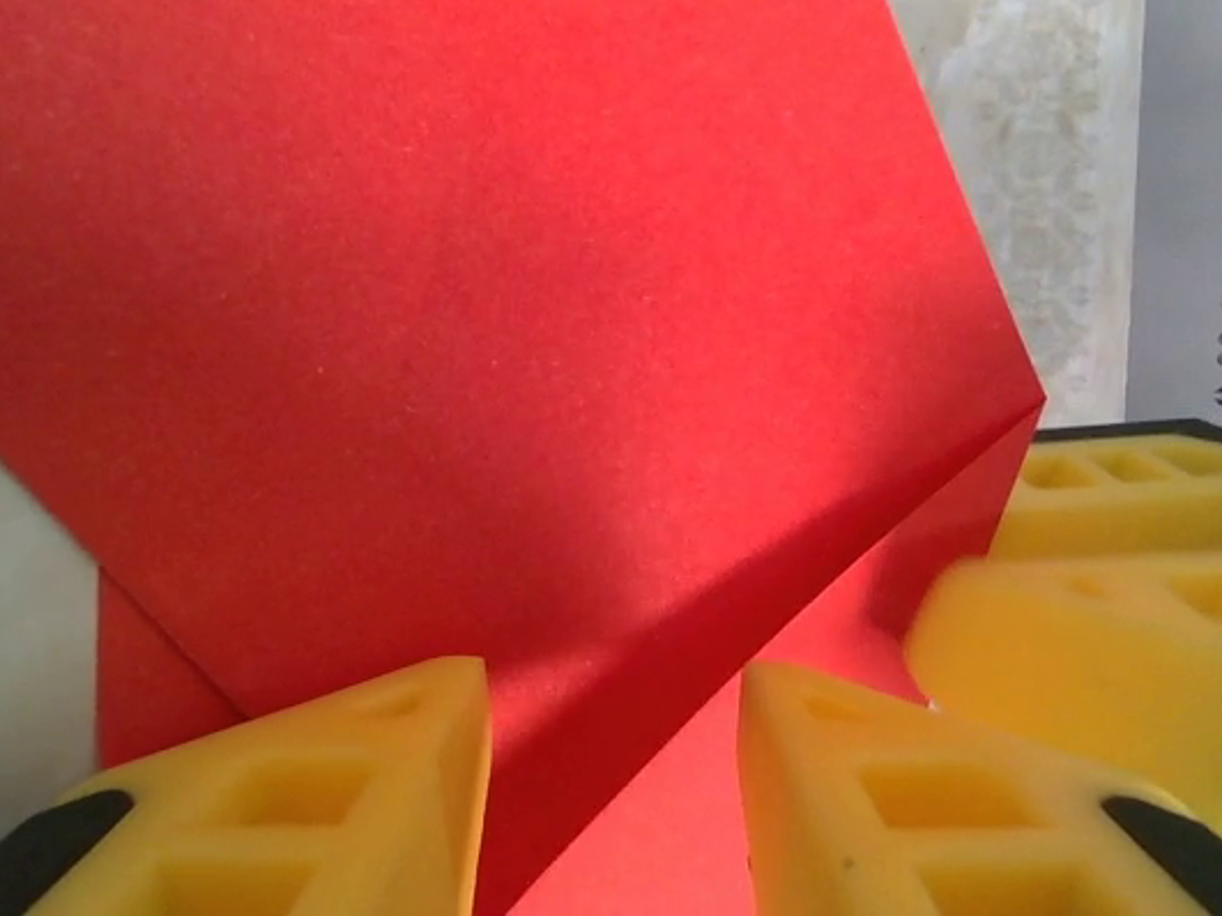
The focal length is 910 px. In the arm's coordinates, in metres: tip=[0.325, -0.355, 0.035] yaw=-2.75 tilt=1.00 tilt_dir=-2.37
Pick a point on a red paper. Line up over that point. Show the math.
Red paper: at (429, 226)
Where the gripper would land: (558, 682)
Error right in the picture ≈ -0.012 m
Error up in the picture ≈ 0.048 m
Picture right, in the arm's axes = (cos(yaw), sin(yaw)) = (cos(-2.75), sin(-2.75)) = (-0.924, -0.382)
Picture up, in the arm's axes = (-sin(yaw), cos(yaw)) = (0.382, -0.924)
Move = error right * picture right + error up * picture up = -0.012 * (-0.924, -0.382) + 0.048 * (0.382, -0.924) = (0.029, -0.040) m
New position = tip + move = (0.325, -0.355) + (0.029, -0.040) = (0.354, -0.395) m
Distance to move = sqrt(0.029^2 + (-0.040)^2) = 0.049 m
Lined up to begin with (within 0.02 m)? 0.049 >= 0.02, so no
